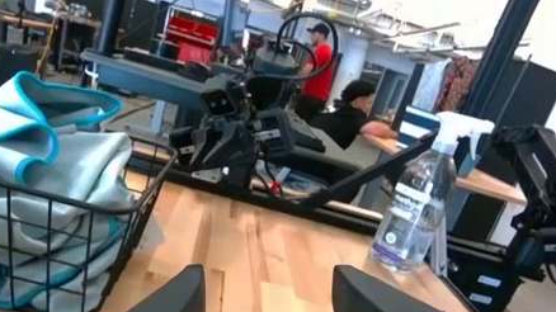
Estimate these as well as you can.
- end effector tip to the cloth @ x=8, y=136 distance: 31 cm
